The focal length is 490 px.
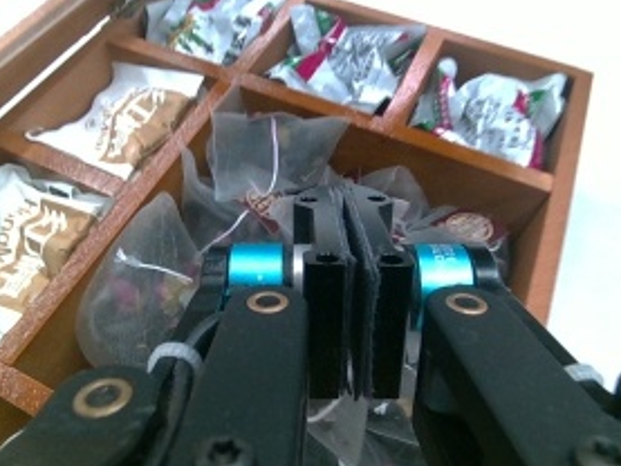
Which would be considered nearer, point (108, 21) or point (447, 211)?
point (447, 211)

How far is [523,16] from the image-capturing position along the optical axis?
11.97 inches

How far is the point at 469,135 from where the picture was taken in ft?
0.60

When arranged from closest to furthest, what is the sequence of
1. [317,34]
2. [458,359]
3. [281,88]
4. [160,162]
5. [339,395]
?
1. [458,359]
2. [339,395]
3. [160,162]
4. [281,88]
5. [317,34]

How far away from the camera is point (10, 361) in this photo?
0.13 metres

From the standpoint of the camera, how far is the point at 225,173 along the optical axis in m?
0.16

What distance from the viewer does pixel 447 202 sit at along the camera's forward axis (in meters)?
0.18

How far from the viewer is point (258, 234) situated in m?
0.15

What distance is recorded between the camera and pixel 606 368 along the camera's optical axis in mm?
185

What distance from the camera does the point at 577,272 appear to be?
0.678 ft

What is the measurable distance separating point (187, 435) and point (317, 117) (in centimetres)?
14.5

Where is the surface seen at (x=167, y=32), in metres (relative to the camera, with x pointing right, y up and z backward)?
(-0.064, 0.089, -0.212)

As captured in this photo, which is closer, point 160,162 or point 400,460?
point 400,460

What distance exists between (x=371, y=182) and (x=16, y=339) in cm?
12.3

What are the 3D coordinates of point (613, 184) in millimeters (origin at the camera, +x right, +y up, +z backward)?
(143, 23, -232)

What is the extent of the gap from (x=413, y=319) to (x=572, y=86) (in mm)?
154

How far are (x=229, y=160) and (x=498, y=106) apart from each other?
0.10 metres

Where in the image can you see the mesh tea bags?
(158, 278)
